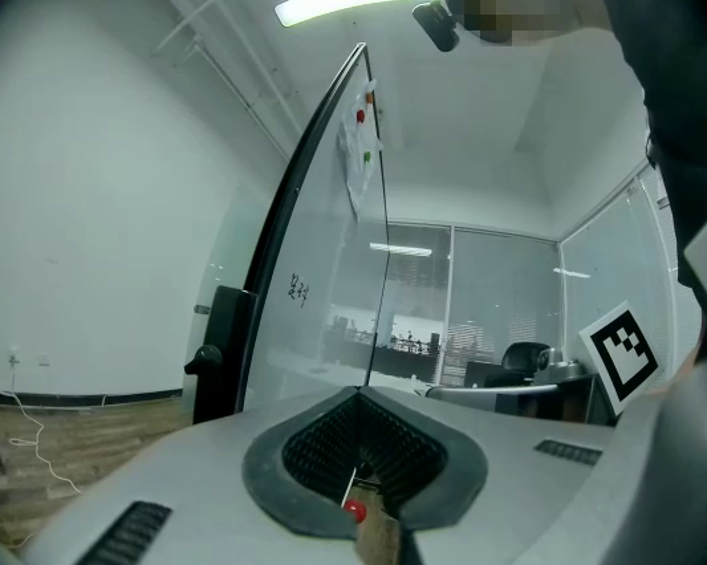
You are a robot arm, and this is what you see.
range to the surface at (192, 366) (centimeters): 10.5
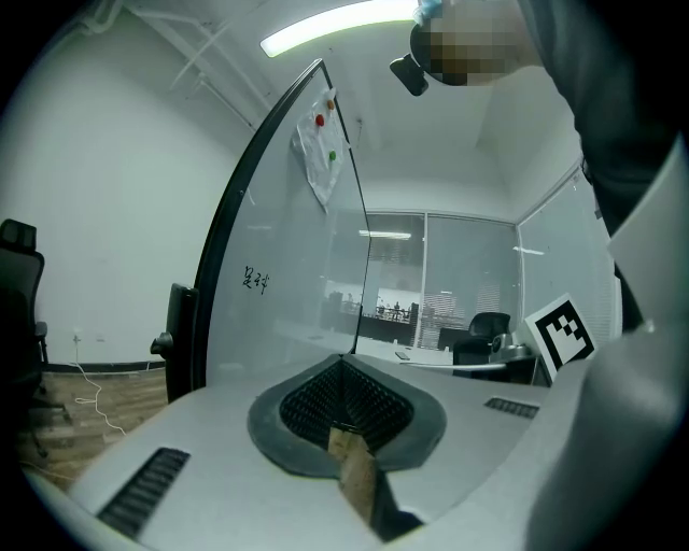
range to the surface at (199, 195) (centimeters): 131.9
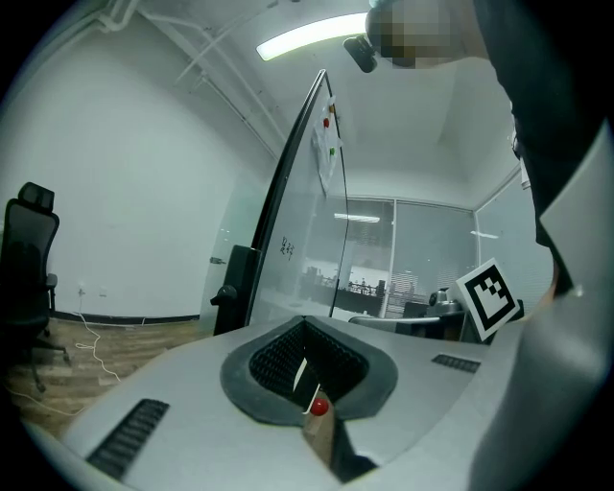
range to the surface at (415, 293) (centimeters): 149.0
